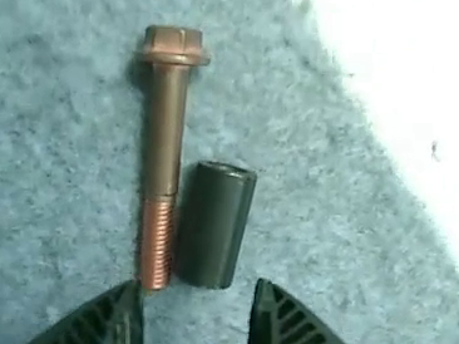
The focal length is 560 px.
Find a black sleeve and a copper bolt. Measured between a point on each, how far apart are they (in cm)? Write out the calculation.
Black sleeve: pixel (216, 221), depth ≈ 15.7 cm
Copper bolt: pixel (162, 156), depth ≈ 15.9 cm
Offset in the image plane ≈ 2.4 cm
Depth offset = 15.9 - 15.7 = 0.2 cm
Straight-line distance = sqrt(offset in the image plane^2 + depth offset^2) = sqrt(2.4^2 + 0.2^2) = 2.4 cm
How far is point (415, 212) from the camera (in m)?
0.18
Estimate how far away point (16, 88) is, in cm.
16.0
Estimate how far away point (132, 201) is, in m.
0.17
